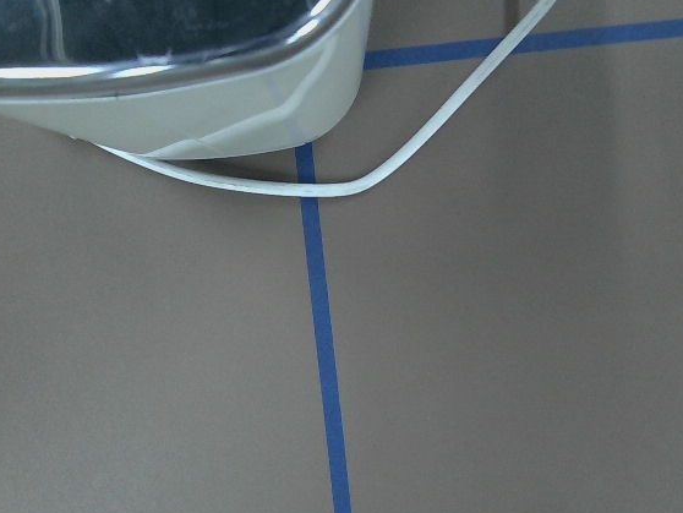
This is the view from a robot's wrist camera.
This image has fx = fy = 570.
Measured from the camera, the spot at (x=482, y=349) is 13.0 in away.
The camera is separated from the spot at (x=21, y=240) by 12.8 in.
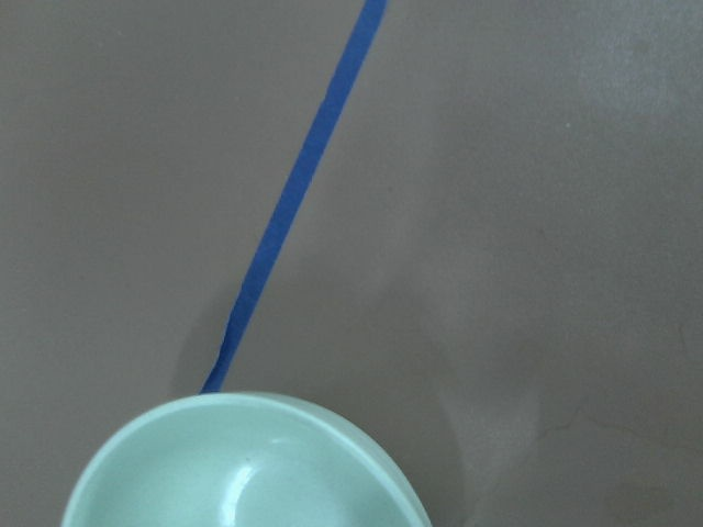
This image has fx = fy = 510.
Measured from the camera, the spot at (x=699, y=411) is 7.0 in away.
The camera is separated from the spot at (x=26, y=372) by 9.9 in.
